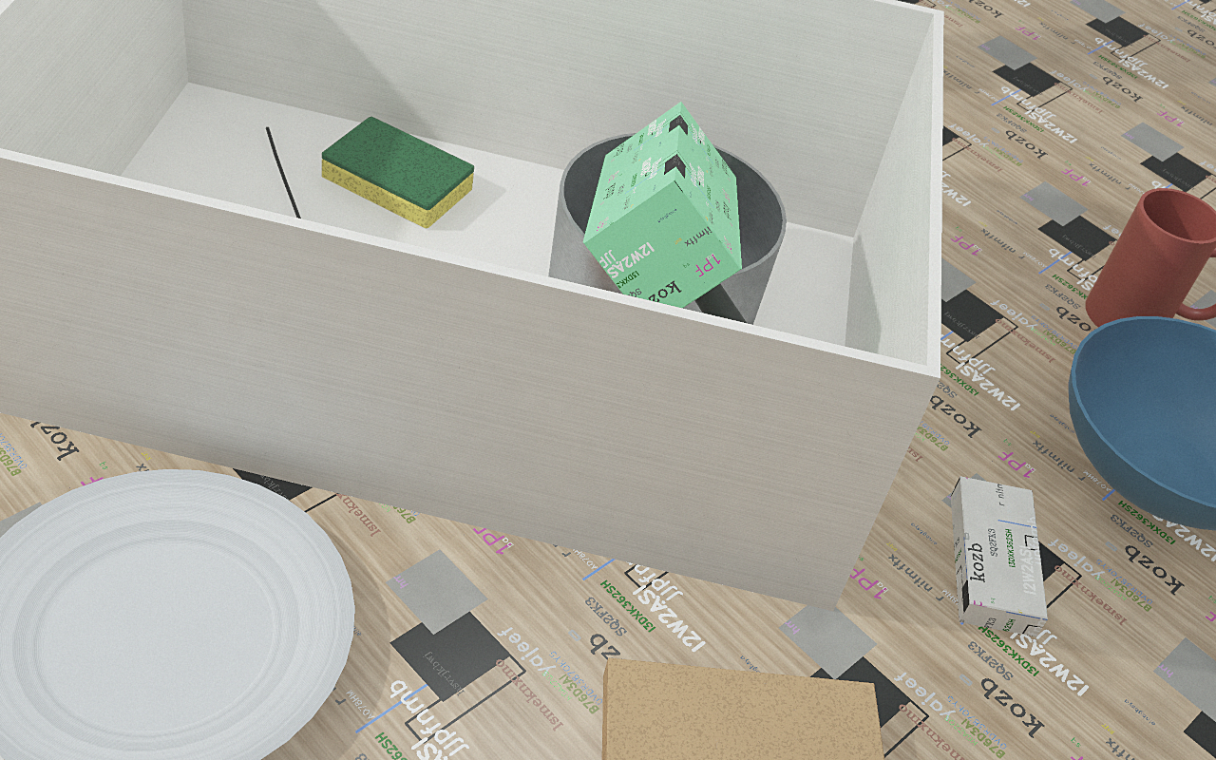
est. distance the spot at <1121, 485> to the box at <666, 214>:
38.7 centimeters.
the sponge at <397, 171> vs the box at <666, 214> nearer camera:
The box.
nearer the camera, the spot at <465, 567> or the spot at <114, 59>:
The spot at <465, 567>.
the spot at <1053, 358> or the plate at <167, 621> farther away:
The spot at <1053, 358>.
the spot at <1121, 485> z distance from camera:
97.8 centimeters.
the spot at <305, 210> distance to camera:
110.8 centimeters.
